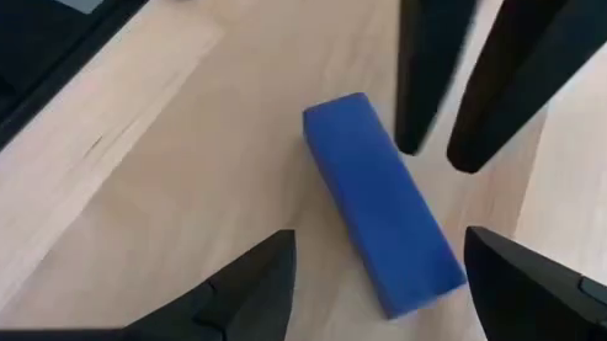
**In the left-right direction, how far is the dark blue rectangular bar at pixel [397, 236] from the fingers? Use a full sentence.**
Compared with the fingertips, the dark blue rectangular bar sits off to the side by 0.5cm right.

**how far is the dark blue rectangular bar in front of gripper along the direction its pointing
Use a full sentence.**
The approach depth from the fingertips to the dark blue rectangular bar is about 0.6cm.

